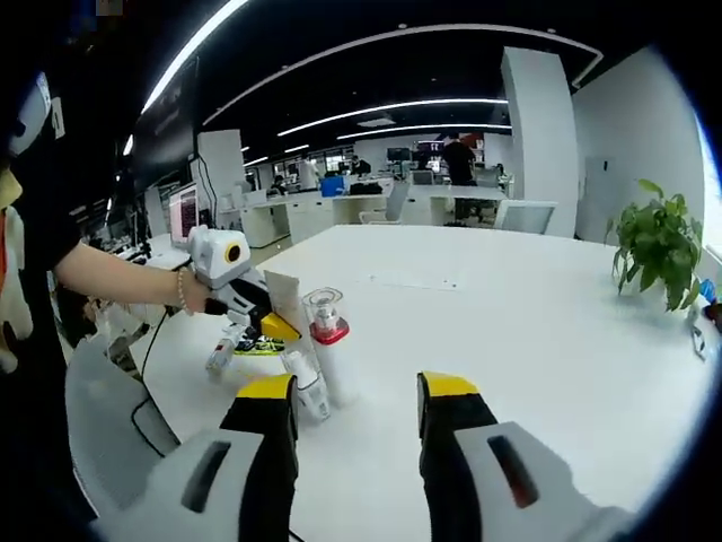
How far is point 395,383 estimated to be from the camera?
0.33m

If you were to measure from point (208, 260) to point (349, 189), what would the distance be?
294.2 cm

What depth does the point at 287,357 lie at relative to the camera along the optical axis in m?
0.24

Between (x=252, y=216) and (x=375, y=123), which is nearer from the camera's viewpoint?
(x=252, y=216)

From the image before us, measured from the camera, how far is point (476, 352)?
35.1cm

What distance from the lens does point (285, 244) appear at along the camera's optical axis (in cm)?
377.7

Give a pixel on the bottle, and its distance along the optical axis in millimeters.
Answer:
[329, 340], 249 millimeters

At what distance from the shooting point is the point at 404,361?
365 millimetres

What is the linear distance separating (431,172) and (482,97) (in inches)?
83.46

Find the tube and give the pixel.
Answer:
(282, 296)

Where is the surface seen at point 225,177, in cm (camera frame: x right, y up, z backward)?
(-270.3, 191.3, -406.3)

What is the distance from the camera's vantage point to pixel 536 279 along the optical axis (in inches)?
20.68

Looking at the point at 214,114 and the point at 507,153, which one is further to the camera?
the point at 507,153

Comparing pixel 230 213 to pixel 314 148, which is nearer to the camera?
pixel 230 213

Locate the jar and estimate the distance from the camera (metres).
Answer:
(307, 390), 0.240 metres

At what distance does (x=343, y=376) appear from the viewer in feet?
0.90

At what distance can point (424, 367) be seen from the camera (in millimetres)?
347

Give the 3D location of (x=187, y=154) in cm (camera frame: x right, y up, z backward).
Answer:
(-49.8, 34.5, -50.6)

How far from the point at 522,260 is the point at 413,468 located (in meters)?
0.70

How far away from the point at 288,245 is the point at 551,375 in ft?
12.38
